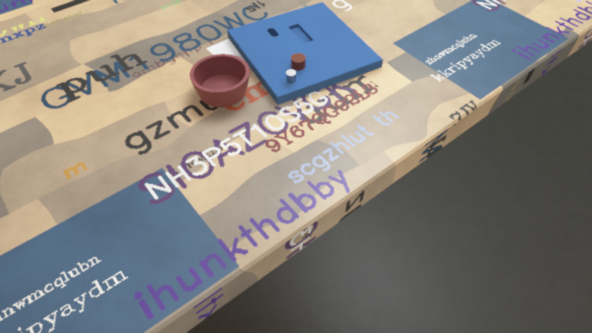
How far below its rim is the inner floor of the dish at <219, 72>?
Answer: 2 cm
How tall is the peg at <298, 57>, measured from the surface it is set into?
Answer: 1 cm
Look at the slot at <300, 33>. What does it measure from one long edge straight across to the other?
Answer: 1 cm
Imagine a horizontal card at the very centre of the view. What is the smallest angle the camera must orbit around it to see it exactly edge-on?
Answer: 51 degrees
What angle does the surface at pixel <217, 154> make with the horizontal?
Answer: 0 degrees
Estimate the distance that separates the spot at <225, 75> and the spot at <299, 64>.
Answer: 7 cm
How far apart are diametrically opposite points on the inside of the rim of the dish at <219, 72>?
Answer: 4 cm
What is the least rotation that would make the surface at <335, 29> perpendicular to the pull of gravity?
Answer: 0 degrees
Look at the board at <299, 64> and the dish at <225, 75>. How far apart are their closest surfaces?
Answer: 1 cm
